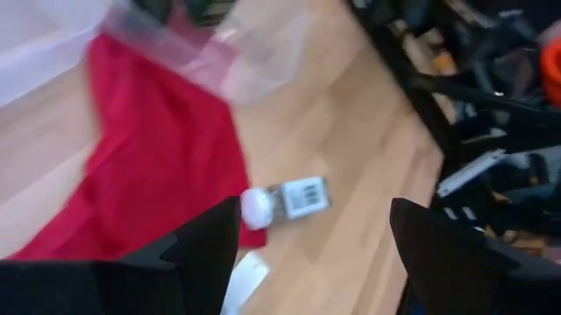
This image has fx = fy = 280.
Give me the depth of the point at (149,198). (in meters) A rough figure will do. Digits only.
0.24

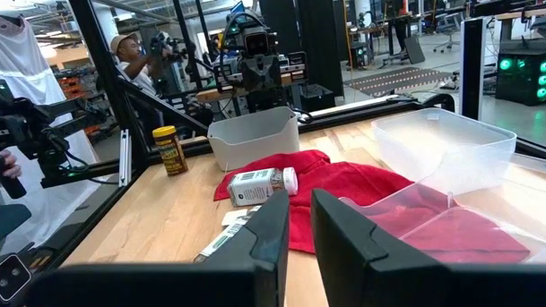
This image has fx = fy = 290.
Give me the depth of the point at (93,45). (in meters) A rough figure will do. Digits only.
0.64

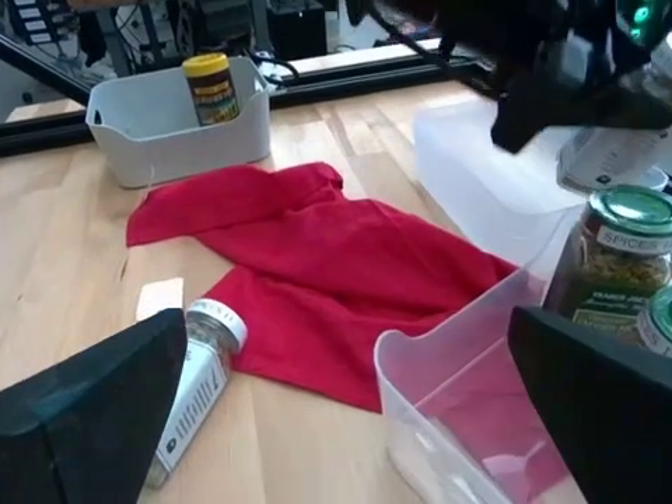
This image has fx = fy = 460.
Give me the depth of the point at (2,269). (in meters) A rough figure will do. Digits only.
0.40

